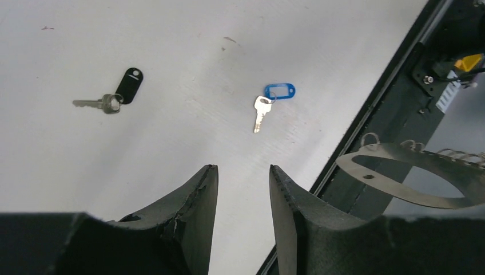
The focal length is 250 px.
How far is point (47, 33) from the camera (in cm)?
28.8
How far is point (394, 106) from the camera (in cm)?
42.6
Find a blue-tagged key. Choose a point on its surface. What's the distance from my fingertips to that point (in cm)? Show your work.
Where the fingertips would meet: at (243, 170), depth ≈ 14.9 cm
Blue-tagged key: at (282, 91), depth ≈ 36.9 cm
Forward = object depth − fingertip depth = 36.9 − 14.9 = 22.0 cm
Right of the fingertips ≈ 5.6 cm
Down from the fingertips ≈ -9.0 cm
Straight-line distance = √(forward² + right² + down²) = √(22.0² + 5.6² + (-9.0)²) = 24.4 cm
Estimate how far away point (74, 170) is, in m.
0.311
